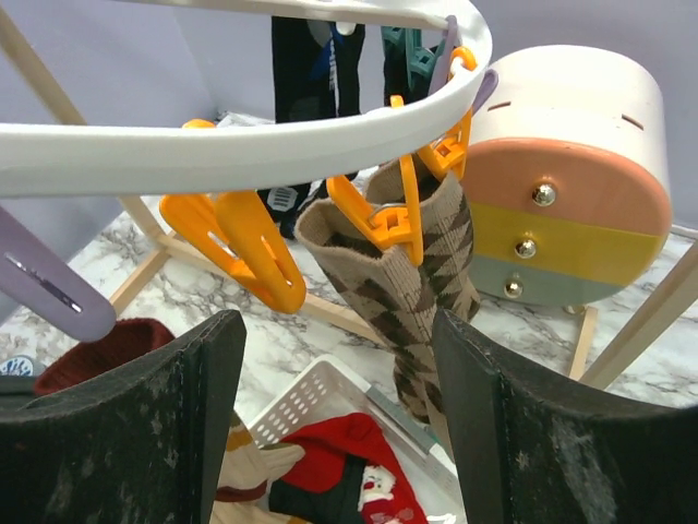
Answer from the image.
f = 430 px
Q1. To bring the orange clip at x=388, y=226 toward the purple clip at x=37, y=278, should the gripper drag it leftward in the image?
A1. yes

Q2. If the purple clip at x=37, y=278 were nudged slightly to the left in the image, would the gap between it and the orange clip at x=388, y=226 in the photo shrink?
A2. no

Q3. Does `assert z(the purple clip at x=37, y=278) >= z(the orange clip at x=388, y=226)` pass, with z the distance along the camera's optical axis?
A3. no

